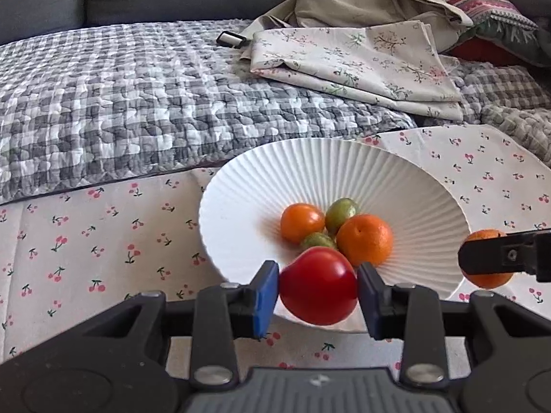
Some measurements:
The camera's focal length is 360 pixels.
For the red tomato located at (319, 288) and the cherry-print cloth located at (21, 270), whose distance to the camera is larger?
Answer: The cherry-print cloth
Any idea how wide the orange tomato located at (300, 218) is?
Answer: Around 3.6 cm
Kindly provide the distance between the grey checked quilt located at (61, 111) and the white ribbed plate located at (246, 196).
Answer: Around 24.1 cm
